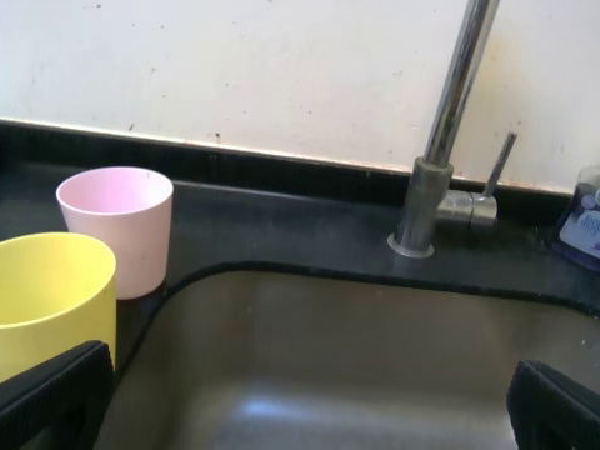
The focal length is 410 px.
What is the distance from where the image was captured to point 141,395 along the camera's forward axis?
284 mm

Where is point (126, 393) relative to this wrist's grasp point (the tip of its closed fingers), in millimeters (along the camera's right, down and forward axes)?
(-112, 70, 161)

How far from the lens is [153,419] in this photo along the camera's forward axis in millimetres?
313

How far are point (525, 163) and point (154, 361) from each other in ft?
1.443

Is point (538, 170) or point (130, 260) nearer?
point (130, 260)

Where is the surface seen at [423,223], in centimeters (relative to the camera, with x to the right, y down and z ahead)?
(11.6, -0.2, 38.3)

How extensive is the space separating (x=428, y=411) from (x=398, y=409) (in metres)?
0.032

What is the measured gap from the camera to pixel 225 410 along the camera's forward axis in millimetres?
403

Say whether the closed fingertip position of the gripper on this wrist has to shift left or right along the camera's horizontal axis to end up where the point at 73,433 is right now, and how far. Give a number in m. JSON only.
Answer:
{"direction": "left", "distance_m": 0.049}

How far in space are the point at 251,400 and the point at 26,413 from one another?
0.374m

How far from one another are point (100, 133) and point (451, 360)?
1.473 ft

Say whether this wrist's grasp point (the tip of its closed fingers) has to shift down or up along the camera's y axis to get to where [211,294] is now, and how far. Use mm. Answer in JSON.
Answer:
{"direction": "down", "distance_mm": 25}

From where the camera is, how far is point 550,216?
1.584ft

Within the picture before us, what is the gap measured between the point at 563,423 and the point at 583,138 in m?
0.481

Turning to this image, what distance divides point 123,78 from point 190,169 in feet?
0.381

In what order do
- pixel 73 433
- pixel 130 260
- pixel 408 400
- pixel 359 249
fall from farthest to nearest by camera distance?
pixel 408 400
pixel 359 249
pixel 130 260
pixel 73 433

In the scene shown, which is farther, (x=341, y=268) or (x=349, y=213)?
(x=349, y=213)

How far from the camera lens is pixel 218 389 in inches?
15.92

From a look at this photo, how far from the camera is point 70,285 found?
9.59 inches

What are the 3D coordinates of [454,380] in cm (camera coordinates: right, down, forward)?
(16.1, 16.2, 41.9)

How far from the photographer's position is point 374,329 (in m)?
0.392

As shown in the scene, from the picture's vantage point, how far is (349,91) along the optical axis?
17.11 inches

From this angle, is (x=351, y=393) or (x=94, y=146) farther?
(x=94, y=146)

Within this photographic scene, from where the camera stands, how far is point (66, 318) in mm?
185

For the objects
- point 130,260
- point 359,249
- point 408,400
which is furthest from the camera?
point 408,400

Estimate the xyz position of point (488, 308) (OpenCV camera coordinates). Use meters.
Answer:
(0.177, 0.078, 0.378)

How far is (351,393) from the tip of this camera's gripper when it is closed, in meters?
0.358
